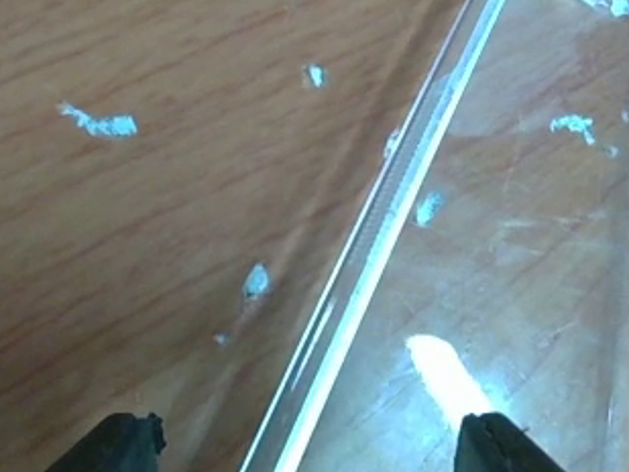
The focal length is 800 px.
Prompt: Between the surface at (345, 434) and the surface at (613, 141), what's closest to the camera?
Response: the surface at (345, 434)

Prompt: From this vantage point, how far off is the surface at (226, 328)?
Response: 11.5 cm

Prompt: Distance of the surface at (448, 43) from camera < 20 cm? (yes/no)
Response: yes

Prompt: Depth estimate for the surface at (76, 385), please.
Response: 10.7 cm

Prompt: In the actual world, the surface at (397, 350) is how far from the surface at (448, 43)?
Response: 5.1 cm

Prompt: From this vantage point, how far off is the surface at (17, 96)?
Response: 10.6 cm

Prompt: Find the distance between the surface at (397, 350) and the camera.
Response: 12.4 cm

